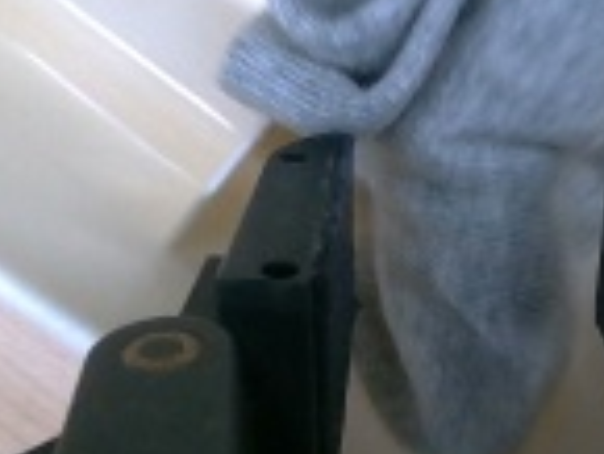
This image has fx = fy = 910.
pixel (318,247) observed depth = 3in
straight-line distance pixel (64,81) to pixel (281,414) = 4in
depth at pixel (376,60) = 4in
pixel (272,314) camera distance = 3in
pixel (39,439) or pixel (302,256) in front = pixel (302,256)
